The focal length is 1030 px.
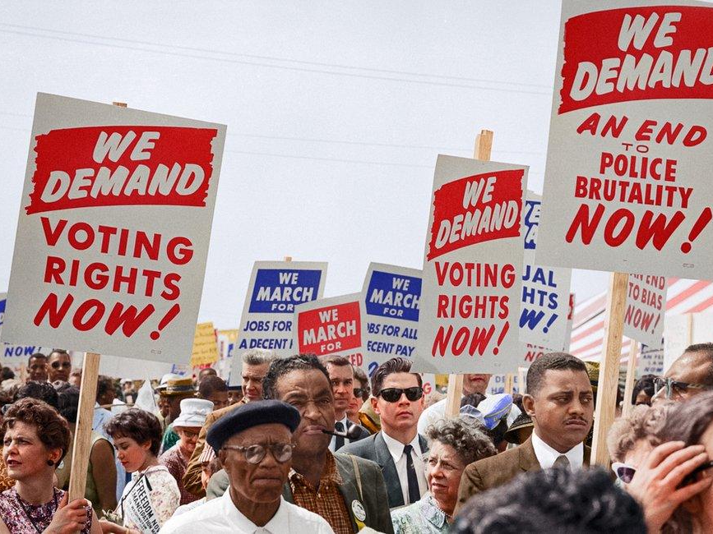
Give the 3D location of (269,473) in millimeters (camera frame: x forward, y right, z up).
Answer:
(4001, -339, -804)

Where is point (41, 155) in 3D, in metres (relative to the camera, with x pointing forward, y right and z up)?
(6.02, -1.85, 0.65)

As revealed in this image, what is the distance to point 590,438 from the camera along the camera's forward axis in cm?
736

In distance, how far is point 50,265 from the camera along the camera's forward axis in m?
5.88

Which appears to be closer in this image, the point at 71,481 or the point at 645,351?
the point at 71,481

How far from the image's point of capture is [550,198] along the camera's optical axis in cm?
579

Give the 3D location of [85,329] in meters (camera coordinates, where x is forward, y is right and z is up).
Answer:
(5.90, -1.56, -0.36)

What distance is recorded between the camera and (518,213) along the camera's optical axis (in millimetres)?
8303

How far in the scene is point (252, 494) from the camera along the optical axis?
3.95 metres

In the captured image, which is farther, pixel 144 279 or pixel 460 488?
pixel 144 279

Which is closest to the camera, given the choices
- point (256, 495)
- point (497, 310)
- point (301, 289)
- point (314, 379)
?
point (256, 495)

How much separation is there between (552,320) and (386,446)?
162 inches

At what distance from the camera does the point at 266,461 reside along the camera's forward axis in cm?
401

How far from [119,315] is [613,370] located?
2.79 meters

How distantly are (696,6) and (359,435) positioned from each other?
3770 millimetres

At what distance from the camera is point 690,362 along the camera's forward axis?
14.4 ft

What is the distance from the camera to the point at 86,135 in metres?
6.14

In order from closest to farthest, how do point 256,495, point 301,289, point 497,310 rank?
point 256,495 → point 497,310 → point 301,289

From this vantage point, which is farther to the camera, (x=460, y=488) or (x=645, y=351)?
(x=645, y=351)

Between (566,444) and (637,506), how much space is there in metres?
4.08

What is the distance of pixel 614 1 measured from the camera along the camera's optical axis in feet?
19.9

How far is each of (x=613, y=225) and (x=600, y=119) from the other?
2.07 ft

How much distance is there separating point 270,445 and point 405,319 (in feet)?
28.6
